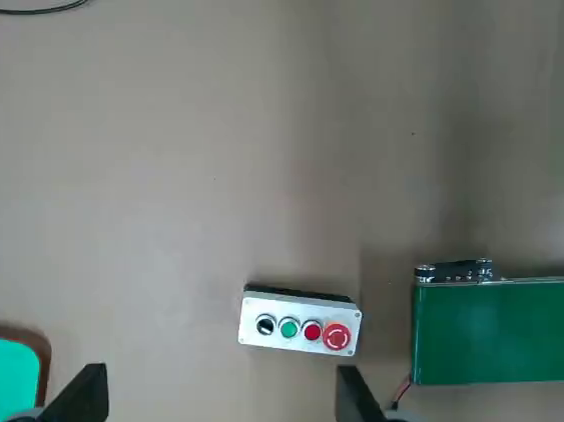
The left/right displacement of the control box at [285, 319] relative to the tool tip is 6 cm to the right.
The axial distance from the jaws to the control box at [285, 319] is 39 cm.
